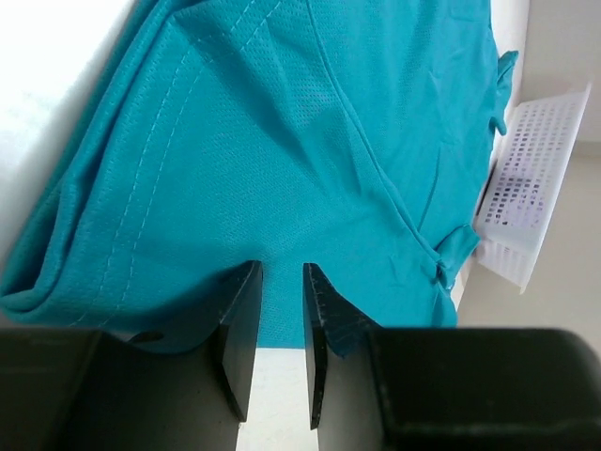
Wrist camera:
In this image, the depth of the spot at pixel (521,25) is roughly 0.526 m.
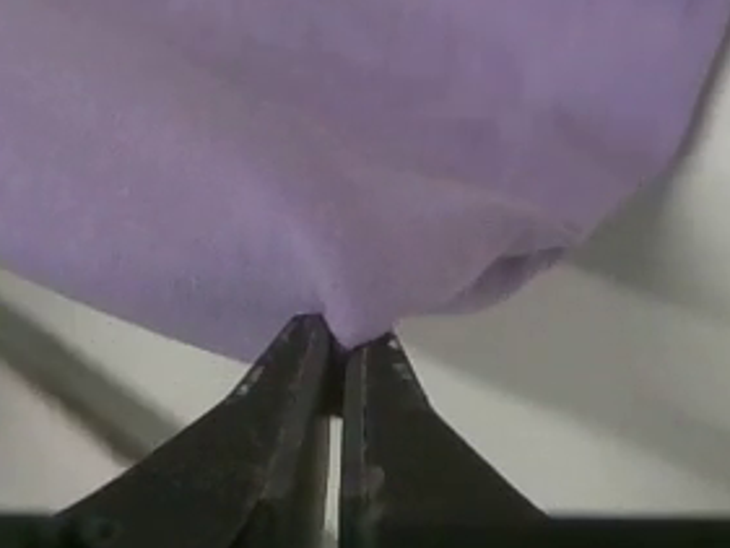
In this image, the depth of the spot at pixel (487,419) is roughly 0.286 m.
